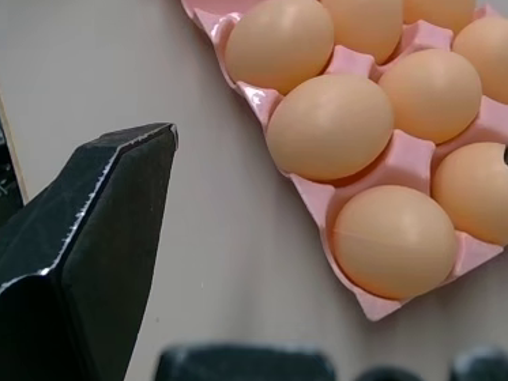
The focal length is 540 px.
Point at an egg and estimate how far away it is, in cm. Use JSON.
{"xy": [395, 244], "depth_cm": 17.5}
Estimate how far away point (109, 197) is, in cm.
6.8
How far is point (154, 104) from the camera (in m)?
0.24
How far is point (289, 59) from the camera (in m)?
0.21
